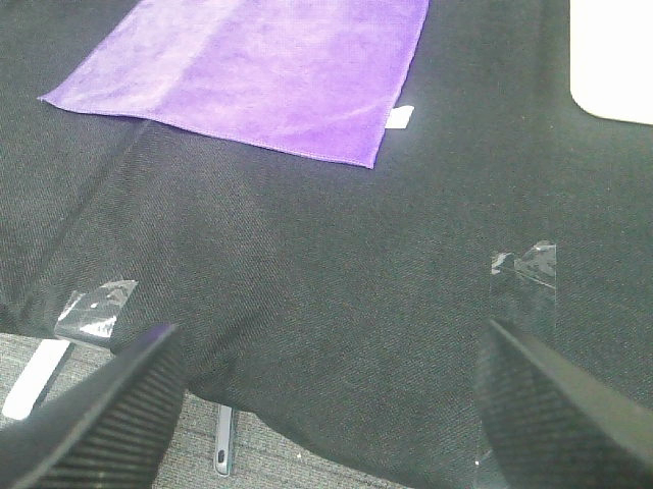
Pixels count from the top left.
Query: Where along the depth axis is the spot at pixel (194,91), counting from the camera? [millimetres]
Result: Around 497 mm.
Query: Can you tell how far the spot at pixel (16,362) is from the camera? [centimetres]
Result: Approximately 110.3 cm.
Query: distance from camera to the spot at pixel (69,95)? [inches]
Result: Looks like 19.9 in.
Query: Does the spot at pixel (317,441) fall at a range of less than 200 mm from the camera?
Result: No
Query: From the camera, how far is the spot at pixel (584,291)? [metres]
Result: It's roughly 0.356 m from the lens.
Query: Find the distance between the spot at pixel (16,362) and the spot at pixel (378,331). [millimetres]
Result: Close to 1050 mm.
